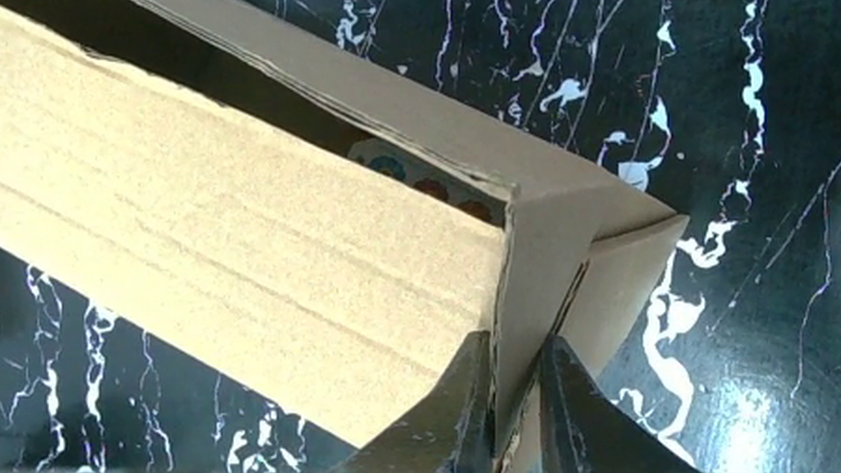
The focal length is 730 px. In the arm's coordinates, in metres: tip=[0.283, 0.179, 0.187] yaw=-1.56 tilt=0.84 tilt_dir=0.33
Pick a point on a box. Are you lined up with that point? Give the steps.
Box: pixel (137, 131)
Going straight down, the gripper lands at: (516, 352)
Gap right in the picture ≈ -0.090 m
Gap up in the picture ≈ 0.047 m
Picture right, in the arm's axes = (cos(yaw), sin(yaw)) = (cos(-1.56), sin(-1.56)) = (0.011, -1.000)
Picture up, in the arm's axes = (-sin(yaw), cos(yaw)) = (1.000, 0.011)
Move = gap right * picture right + gap up * picture up = -0.090 * (0.011, -1.000) + 0.047 * (1.000, 0.011) = (0.046, 0.091) m
Target = tip + move = (0.283, 0.179) + (0.046, 0.091) = (0.329, 0.270) m
Length of the move = sqrt(0.046^2 + 0.091^2) = 0.102 m
Lined up (within 0.02 m)? 0.102 >= 0.02, so no
